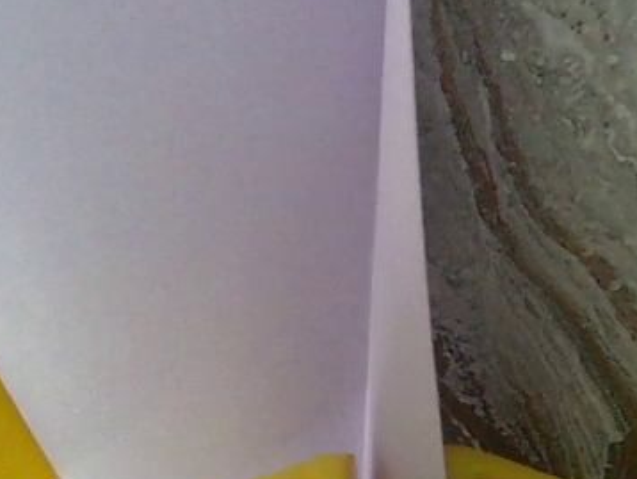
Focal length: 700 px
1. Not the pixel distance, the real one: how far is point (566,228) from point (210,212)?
Best guess: 0.058 m.
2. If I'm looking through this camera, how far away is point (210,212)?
Its depth is about 0.116 m.
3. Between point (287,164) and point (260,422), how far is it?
Estimated: 0.047 m.
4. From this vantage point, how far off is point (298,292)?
It's 0.114 m away.
